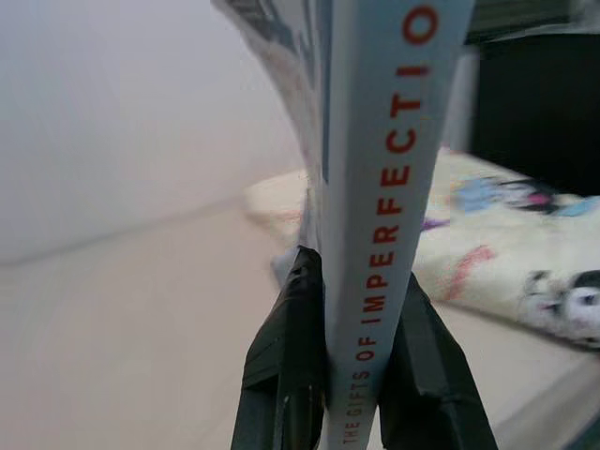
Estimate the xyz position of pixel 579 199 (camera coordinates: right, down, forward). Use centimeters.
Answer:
(65.5, -5.8, 90.0)

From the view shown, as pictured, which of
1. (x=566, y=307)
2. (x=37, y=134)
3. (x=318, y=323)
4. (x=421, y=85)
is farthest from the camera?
(x=37, y=134)

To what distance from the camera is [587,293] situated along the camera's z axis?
590 mm

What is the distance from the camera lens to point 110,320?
779 millimetres

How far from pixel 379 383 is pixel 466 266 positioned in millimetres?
664

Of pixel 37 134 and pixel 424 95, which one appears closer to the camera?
pixel 424 95

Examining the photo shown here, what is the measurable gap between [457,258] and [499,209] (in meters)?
0.306

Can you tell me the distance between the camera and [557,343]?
0.617 meters

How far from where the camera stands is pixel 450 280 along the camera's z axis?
0.686 m

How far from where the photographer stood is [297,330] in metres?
0.068

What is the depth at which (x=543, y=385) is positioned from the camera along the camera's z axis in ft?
1.850

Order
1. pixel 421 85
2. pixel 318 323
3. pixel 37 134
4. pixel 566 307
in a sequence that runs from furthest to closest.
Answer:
pixel 37 134 > pixel 566 307 > pixel 318 323 > pixel 421 85

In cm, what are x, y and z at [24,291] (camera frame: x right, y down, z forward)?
(-62.6, 15.2, 86.9)

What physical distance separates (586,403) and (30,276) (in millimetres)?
1149

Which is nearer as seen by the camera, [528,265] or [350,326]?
[350,326]

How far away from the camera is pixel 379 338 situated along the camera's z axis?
6.5cm

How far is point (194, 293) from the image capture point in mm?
818

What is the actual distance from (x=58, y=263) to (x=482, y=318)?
0.966 m

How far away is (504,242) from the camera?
0.701m

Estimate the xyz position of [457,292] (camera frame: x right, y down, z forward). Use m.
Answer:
(0.279, 0.123, 0.685)

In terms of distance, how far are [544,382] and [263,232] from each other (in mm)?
660

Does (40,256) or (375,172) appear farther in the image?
(40,256)
